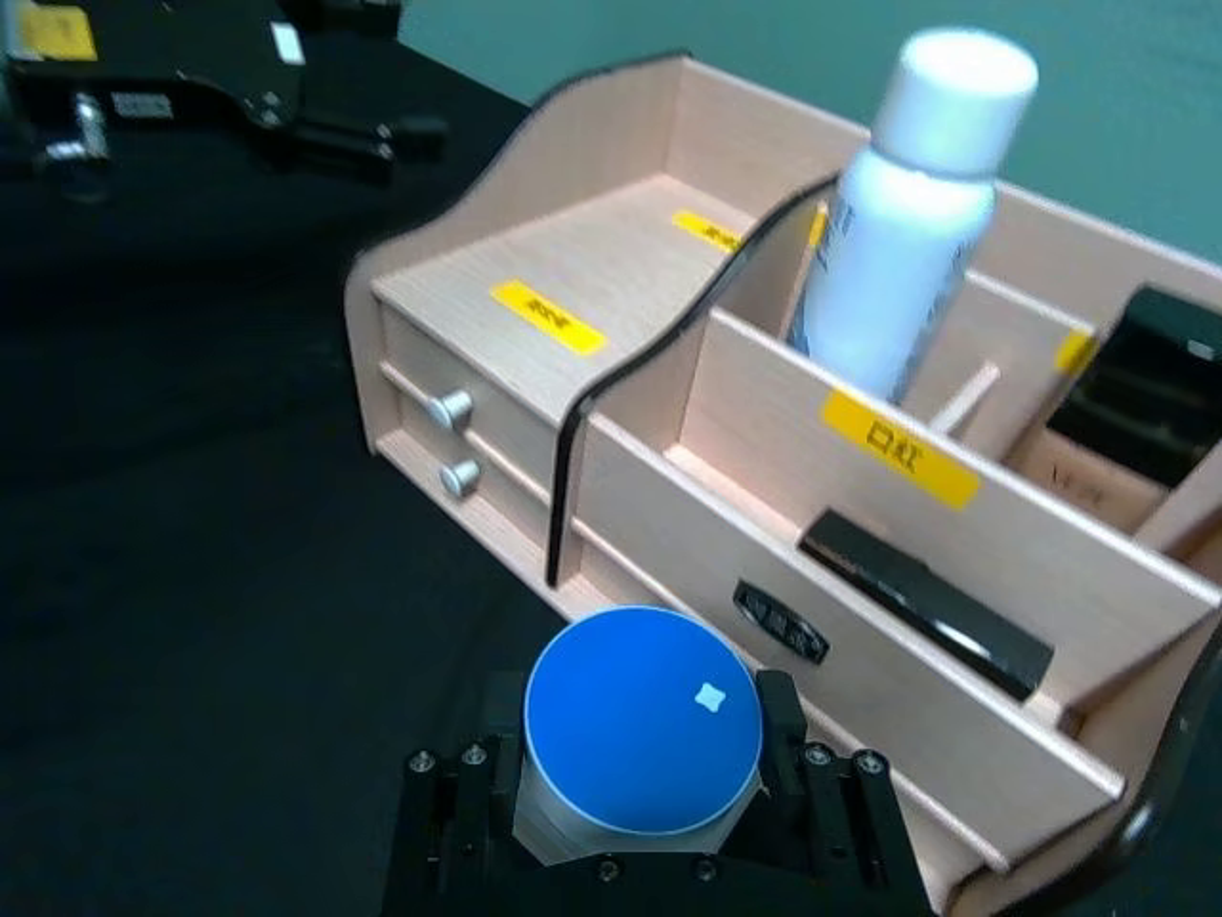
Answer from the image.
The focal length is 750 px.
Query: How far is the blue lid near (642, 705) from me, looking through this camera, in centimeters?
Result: 15.0 cm.
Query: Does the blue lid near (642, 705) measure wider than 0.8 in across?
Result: Yes.
